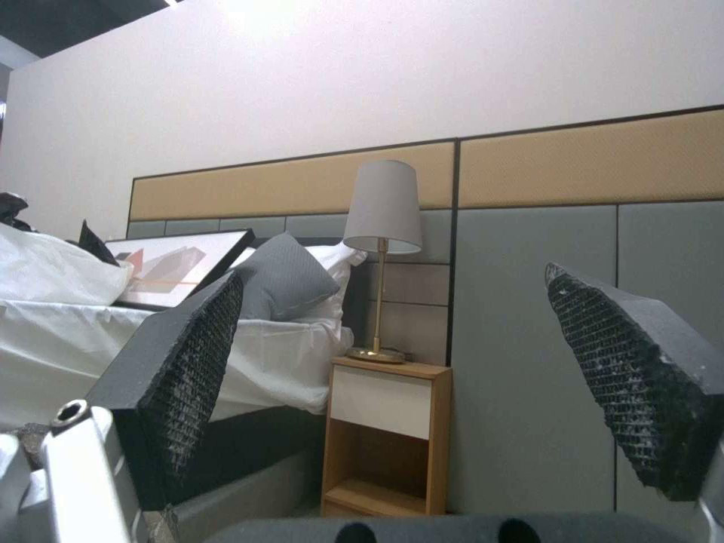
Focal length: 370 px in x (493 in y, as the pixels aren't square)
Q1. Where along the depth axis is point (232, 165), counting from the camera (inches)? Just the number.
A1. 80.3

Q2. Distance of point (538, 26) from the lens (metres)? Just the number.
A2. 1.446

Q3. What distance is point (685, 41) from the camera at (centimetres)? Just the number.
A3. 123.0

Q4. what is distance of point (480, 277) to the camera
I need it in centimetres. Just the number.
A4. 134.2

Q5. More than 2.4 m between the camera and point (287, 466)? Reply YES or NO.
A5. NO

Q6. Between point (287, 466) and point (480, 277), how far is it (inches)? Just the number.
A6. 32.4

